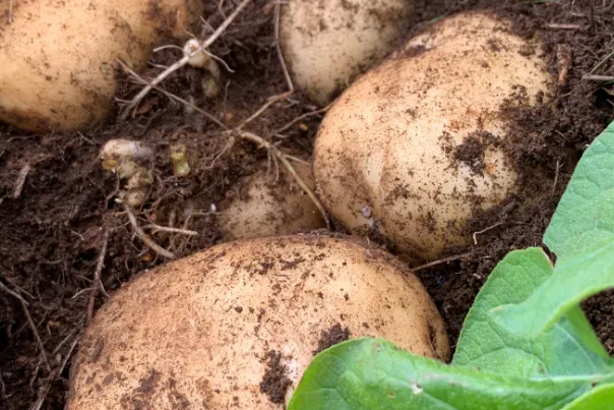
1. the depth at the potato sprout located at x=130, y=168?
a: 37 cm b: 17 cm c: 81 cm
a
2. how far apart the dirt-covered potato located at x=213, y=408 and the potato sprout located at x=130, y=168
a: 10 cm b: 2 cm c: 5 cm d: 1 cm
a
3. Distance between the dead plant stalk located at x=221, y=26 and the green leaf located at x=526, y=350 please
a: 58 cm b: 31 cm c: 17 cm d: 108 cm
c
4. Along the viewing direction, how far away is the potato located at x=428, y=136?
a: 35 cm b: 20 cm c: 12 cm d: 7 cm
a
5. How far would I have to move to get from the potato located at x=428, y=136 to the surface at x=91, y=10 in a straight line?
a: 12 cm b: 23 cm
a
